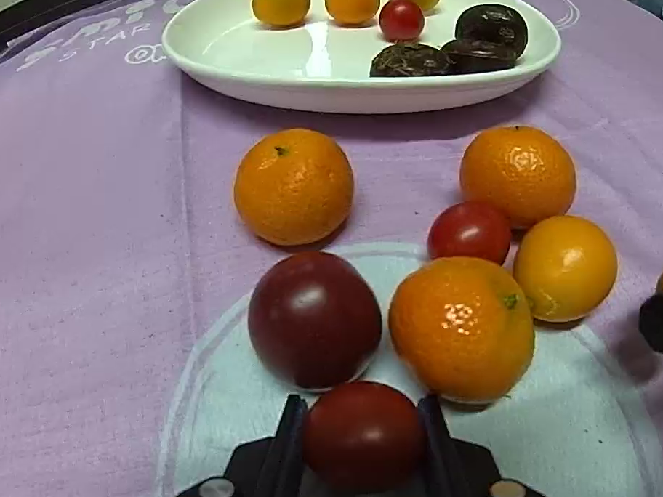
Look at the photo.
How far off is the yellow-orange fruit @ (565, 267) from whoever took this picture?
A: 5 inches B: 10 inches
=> A: 5 inches
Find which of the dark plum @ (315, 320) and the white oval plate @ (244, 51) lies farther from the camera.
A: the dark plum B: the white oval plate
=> B: the white oval plate
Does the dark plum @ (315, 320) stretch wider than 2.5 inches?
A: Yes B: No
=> B: No
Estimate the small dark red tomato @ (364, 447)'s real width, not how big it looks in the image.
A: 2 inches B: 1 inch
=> B: 1 inch
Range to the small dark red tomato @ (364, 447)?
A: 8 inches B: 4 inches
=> B: 4 inches
